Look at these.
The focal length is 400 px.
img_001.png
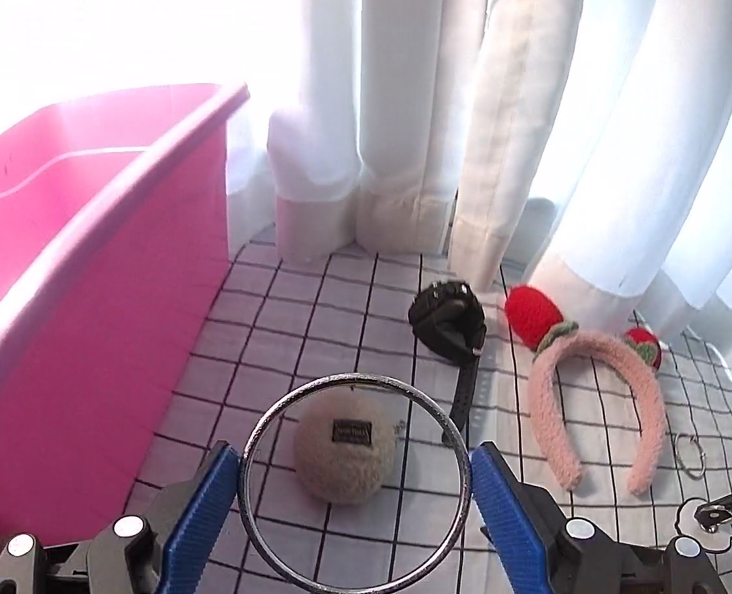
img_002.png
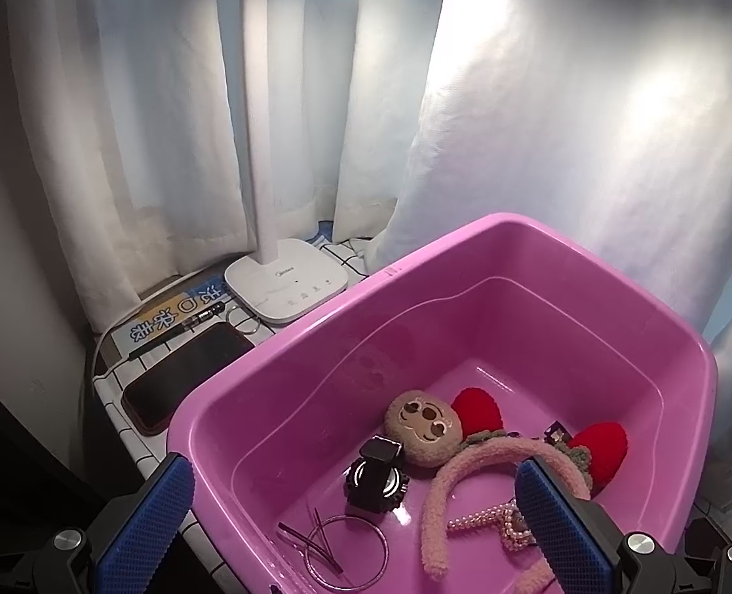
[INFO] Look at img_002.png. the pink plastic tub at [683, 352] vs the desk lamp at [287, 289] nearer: the pink plastic tub
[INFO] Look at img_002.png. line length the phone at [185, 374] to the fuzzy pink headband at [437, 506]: 305 millimeters
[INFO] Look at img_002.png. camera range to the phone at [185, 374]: 420 millimeters
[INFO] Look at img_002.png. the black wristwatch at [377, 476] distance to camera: 300 millimeters
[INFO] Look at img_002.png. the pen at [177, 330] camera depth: 473 millimeters
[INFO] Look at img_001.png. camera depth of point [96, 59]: 297 millimeters
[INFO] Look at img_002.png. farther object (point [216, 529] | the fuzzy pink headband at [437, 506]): the fuzzy pink headband at [437, 506]
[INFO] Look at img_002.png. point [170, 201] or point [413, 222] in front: point [413, 222]
